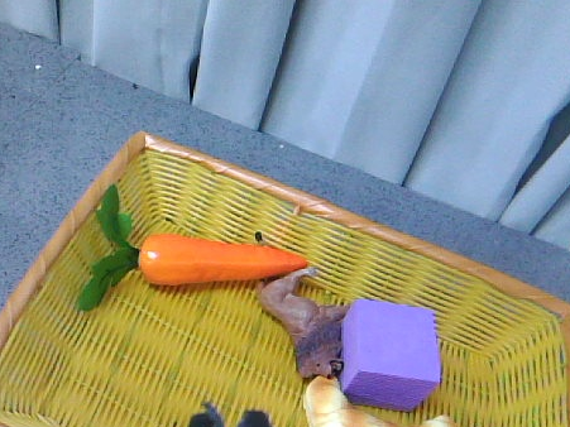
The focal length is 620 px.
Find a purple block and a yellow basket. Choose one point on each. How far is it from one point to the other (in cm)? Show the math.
Purple block: at (391, 355), depth ≈ 43.8 cm
Yellow basket: at (96, 390), depth ≈ 43.7 cm
Gap across the image ≈ 20.9 cm
Depth gap = 43.8 − 43.7 = 0.1 cm
Straight-line distance = √(gap across the image² + depth gap²) = √(20.9² + 0.1²) = 20.9 cm
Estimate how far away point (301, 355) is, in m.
0.466
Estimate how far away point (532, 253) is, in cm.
63.0
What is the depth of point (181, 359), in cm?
47.0
